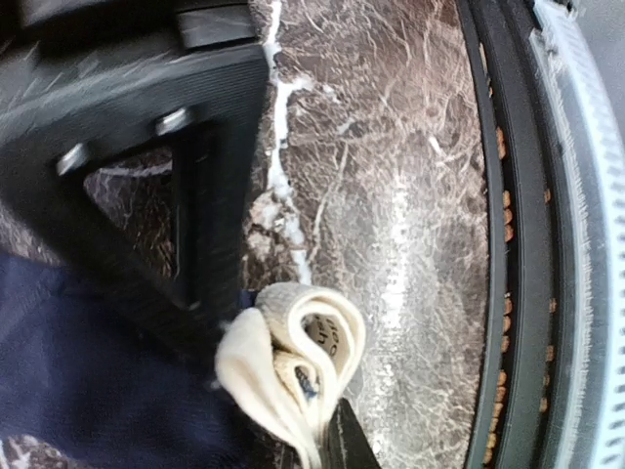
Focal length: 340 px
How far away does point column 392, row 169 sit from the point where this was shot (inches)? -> 5.5
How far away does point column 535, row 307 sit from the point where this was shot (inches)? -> 5.0
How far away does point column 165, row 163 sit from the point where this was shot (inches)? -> 5.3
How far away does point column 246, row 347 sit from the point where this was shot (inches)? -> 3.2
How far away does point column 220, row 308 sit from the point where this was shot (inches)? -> 3.4
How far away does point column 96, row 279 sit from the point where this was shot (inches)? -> 2.5
